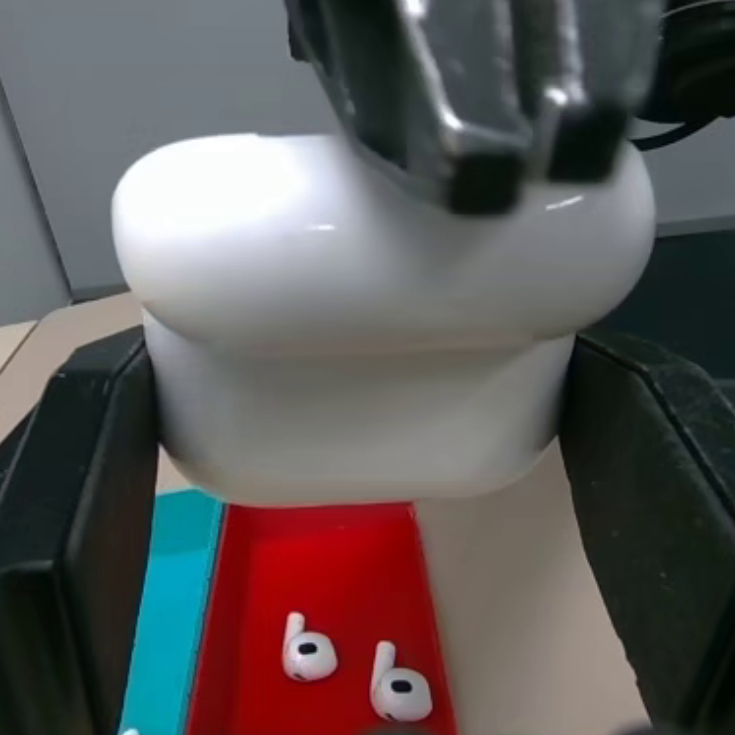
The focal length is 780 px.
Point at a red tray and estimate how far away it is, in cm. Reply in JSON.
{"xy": [283, 572], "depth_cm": 29.3}
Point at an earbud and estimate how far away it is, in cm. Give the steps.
Pixel: (401, 690)
Opposite edges: (372, 680), (425, 680)
Apparent size = 425 − 372 = 53 px
True size ≈ 1.6 cm
Distance from the camera = focal length × true size / apparent size = 780 × 1.6 / 53 = 23.5 cm
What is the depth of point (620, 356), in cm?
7.9
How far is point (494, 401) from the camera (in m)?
0.085
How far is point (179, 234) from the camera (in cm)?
7.0
